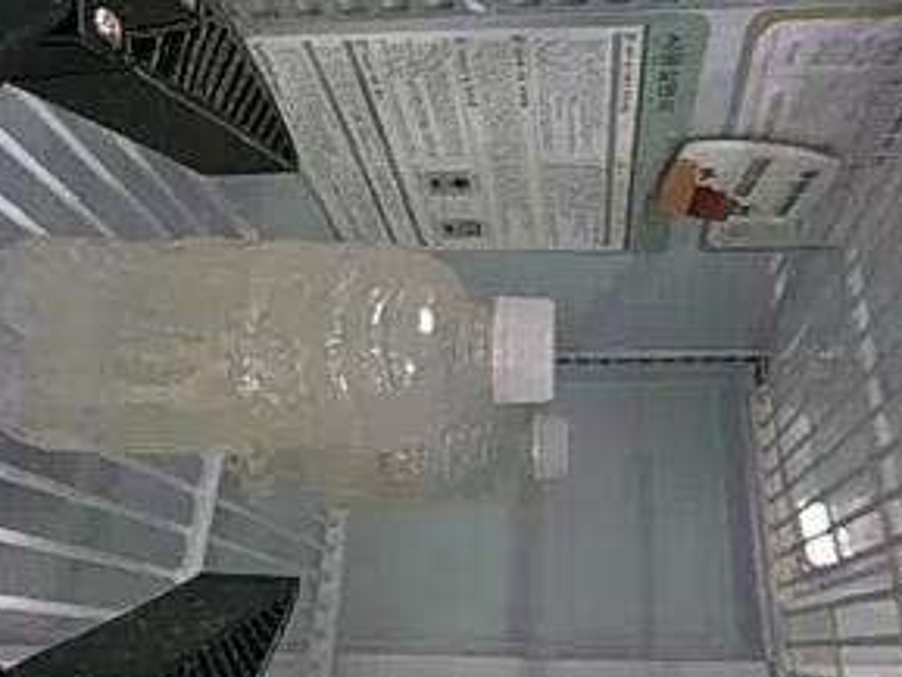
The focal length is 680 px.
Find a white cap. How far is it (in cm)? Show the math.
Location: (525, 313)
Opposite edges: (524, 297), (524, 400)
Apparent size = 400 − 297 = 103 px
Actual size ≈ 2.9 cm
Distance = focal length × actual size ÷ apparent size = 680 × 2.9 ÷ 103 = 19.1 cm
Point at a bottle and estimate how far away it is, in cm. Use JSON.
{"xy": [204, 344], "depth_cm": 17.1}
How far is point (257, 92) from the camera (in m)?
0.168
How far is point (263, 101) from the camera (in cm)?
17.1
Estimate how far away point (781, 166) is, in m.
0.274
